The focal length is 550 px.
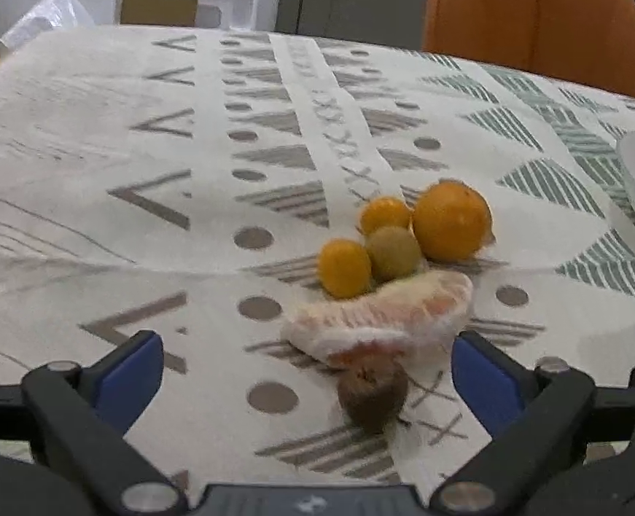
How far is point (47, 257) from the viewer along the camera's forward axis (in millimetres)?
227

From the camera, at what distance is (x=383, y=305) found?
8.75 inches

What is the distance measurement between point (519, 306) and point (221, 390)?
0.497 feet

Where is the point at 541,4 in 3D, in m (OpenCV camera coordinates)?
(0.381, -0.419, 0.785)

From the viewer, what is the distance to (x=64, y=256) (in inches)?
9.03

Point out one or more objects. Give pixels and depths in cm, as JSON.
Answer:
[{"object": "small brown fruit", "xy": [372, 393], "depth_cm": 18.5}, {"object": "greenish round fruit", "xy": [392, 251], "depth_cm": 24.9}, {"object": "peeled citrus segment", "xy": [378, 321], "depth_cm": 21.4}, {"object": "patterned tablecloth", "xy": [39, 160], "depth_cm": 28.1}]

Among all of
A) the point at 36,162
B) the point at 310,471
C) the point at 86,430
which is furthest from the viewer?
the point at 36,162

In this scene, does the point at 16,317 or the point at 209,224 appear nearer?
the point at 16,317

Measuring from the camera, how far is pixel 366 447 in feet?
0.608

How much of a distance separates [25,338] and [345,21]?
5.527ft

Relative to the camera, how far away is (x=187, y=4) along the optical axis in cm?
153.2

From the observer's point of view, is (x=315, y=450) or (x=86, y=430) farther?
(x=315, y=450)

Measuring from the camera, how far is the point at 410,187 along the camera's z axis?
31.6 cm

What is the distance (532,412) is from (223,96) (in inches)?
13.60

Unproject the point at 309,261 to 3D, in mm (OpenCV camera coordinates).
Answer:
(-4, 2, 262)

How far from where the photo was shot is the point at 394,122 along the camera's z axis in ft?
1.232

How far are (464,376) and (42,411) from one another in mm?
96

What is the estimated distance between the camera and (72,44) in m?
0.435
